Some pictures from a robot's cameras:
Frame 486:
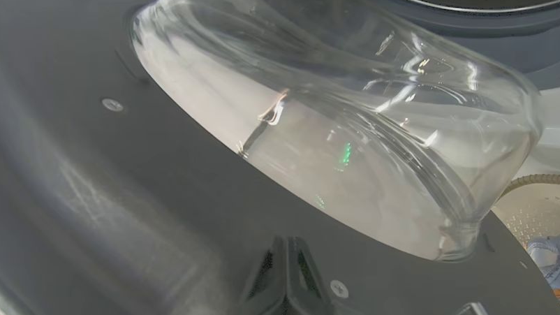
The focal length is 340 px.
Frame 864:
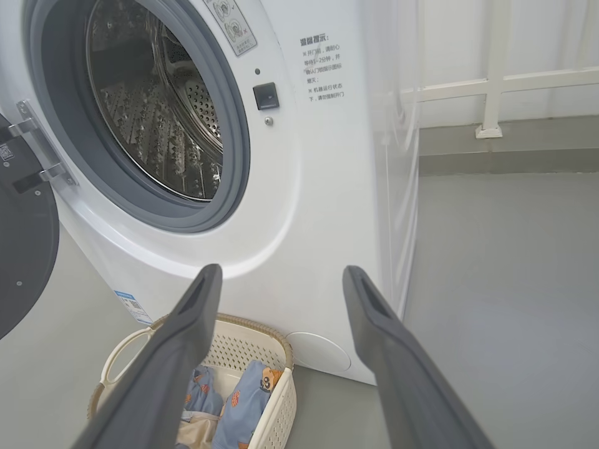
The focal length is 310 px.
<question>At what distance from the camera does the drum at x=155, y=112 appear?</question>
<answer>71.6cm.</answer>
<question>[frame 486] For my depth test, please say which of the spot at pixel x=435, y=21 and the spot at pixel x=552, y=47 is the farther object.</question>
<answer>The spot at pixel x=435, y=21.</answer>
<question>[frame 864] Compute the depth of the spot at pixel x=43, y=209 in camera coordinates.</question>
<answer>46.3cm.</answer>
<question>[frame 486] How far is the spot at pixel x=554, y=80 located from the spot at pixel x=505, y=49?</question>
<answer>6.2cm.</answer>
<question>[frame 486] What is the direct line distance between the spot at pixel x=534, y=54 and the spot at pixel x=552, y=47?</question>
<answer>1.5cm.</answer>
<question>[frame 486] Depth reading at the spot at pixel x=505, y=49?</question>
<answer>36.0cm.</answer>
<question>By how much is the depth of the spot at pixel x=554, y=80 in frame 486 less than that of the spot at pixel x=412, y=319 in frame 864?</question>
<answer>29.9cm.</answer>
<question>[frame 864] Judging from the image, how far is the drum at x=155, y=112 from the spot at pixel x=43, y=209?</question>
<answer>35.7cm.</answer>
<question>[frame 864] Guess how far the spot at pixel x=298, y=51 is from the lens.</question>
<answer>25.0cm.</answer>
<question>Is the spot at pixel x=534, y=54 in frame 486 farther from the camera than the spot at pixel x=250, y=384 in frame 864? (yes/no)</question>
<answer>No.</answer>
